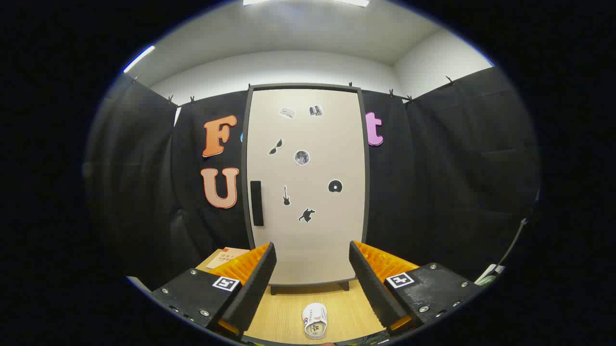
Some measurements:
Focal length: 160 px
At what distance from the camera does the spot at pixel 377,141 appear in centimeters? 106.8
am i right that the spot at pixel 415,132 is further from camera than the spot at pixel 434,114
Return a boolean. true
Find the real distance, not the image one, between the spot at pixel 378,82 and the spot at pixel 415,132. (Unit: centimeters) 73.1
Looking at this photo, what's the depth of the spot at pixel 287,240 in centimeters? 44.3
